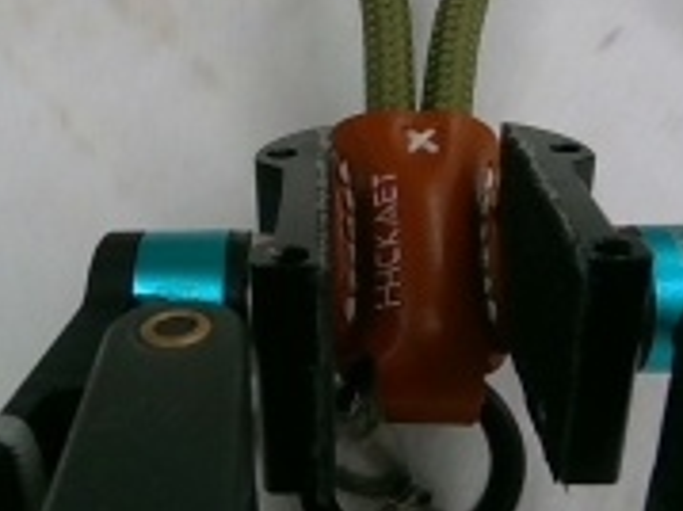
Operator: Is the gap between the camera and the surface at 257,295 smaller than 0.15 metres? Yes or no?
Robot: yes
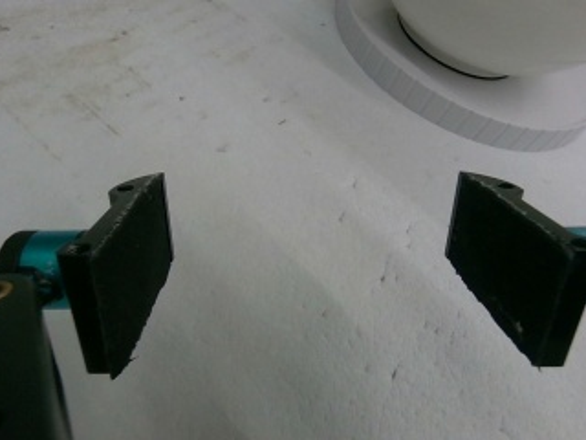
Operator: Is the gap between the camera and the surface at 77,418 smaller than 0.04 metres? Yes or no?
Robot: no
